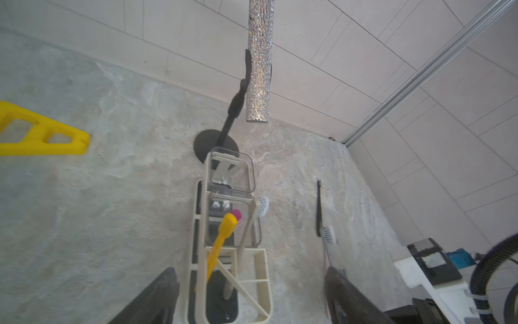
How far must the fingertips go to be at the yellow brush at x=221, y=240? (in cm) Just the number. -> 8.9
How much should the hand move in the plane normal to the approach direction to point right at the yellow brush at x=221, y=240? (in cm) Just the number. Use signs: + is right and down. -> -3.0, 5.1
